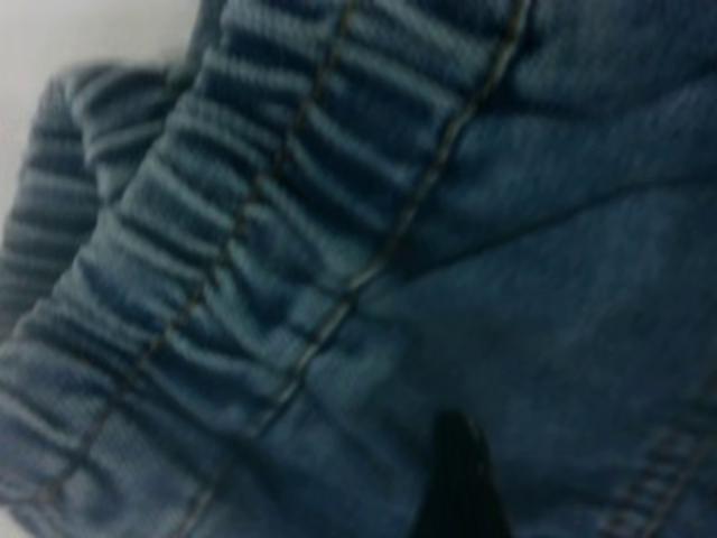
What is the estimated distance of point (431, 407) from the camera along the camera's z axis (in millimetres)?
144

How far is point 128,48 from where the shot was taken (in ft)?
0.510

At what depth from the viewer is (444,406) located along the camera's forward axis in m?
0.144

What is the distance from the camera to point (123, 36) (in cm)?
15.5

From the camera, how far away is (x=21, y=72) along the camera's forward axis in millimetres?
164

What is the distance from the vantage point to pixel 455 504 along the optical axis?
0.300ft
